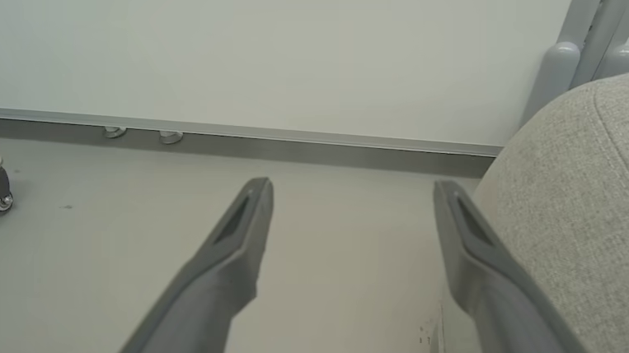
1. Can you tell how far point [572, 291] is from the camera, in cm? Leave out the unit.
15.8
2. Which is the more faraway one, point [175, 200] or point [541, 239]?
point [175, 200]
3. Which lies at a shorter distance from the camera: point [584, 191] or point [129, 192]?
point [584, 191]
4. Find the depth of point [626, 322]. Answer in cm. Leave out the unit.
13.2
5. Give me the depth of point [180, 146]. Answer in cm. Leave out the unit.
75.5
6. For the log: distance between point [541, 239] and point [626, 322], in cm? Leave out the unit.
6.0
